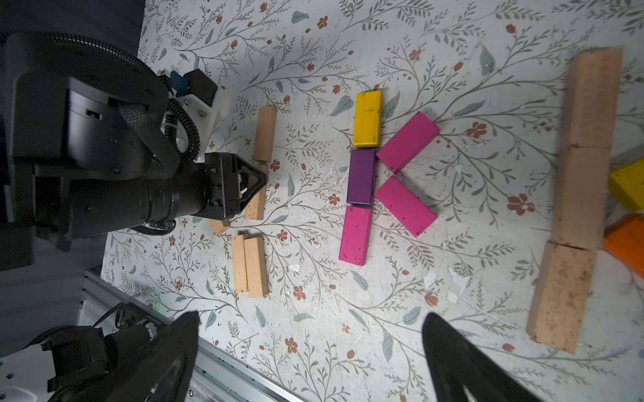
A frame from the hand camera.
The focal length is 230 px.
Operator: How much farther than the spot at <406, 190> is the spot at <212, 30> from the camera?
Options: 20 cm | 12 cm
Robot: 20 cm
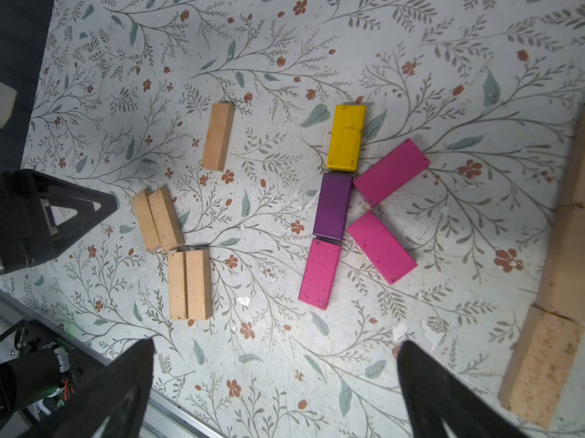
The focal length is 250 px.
Operator: How much farther than the spot at <248, 362> is the spot at <180, 177> from the camera?
Options: 4 cm | 7 cm
Robot: 4 cm
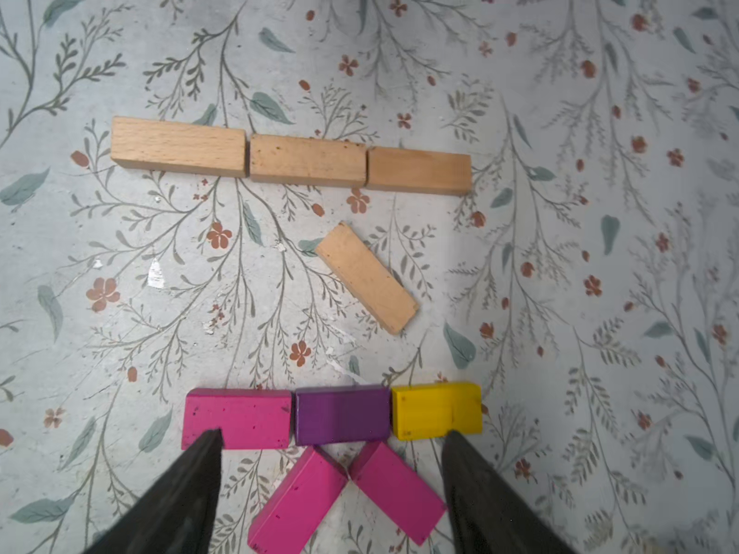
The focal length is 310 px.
Operator: How much farther than the spot at <254, 411> is the spot at <701, 236> from the camera?
Options: 13 cm | 8 cm
Robot: 13 cm
